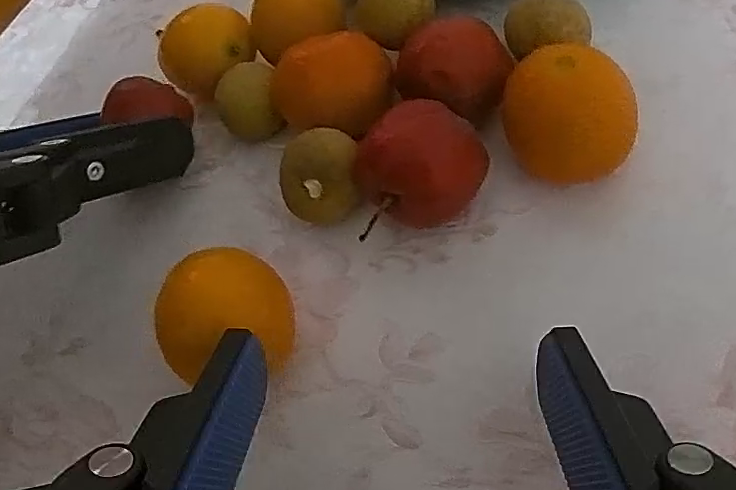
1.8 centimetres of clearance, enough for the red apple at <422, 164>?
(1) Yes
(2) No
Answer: (2) No
